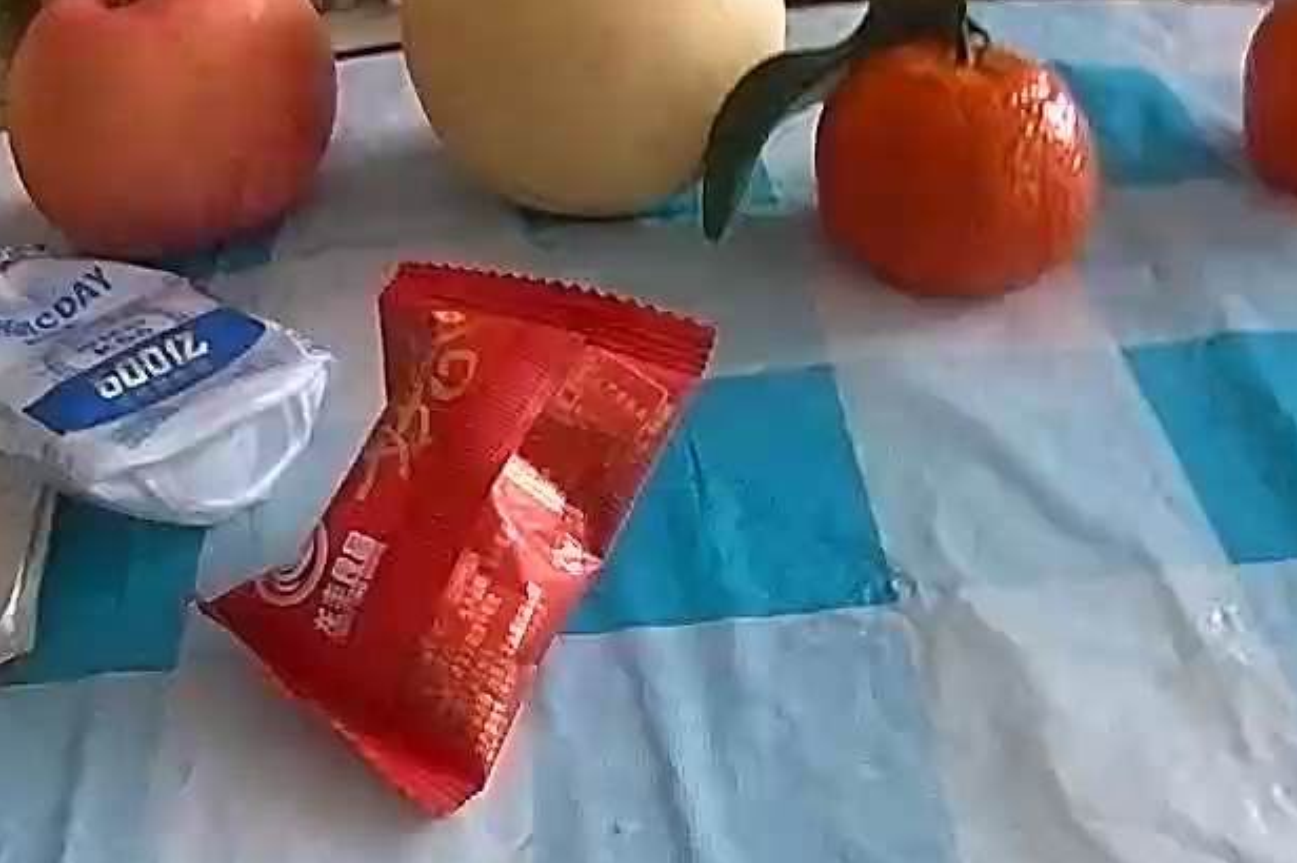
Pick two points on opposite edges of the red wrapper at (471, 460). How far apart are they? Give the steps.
Actual size ≈ 7.3 cm
Opposite edges: (330, 722), (566, 287)
Apparent size = sqrt((566 - 330)^2 + (722 - 287)^2) = 495 px
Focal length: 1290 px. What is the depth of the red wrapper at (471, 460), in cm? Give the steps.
Distance from the camera = focal length * actual size / apparent size = 1290 * 7.3 / 495 = 19.0 cm
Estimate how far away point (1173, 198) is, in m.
0.247
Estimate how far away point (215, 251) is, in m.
0.283
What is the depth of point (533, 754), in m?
0.178
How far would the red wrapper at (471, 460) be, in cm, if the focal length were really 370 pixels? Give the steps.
Distance from the camera = focal length * actual size / apparent size = 370 * 7.3 / 495 = 5.5 cm
